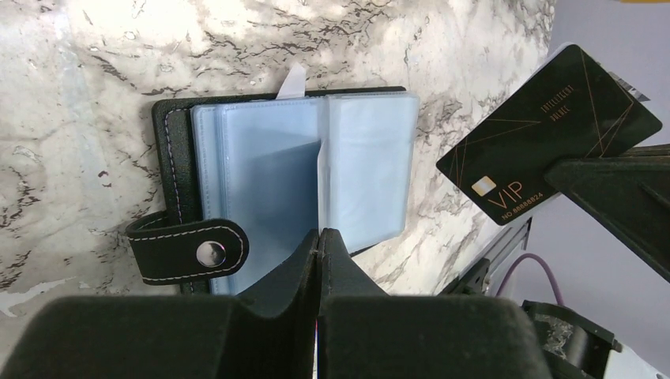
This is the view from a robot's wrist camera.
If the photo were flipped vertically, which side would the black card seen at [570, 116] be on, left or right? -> right
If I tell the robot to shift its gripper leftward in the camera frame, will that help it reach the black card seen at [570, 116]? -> no
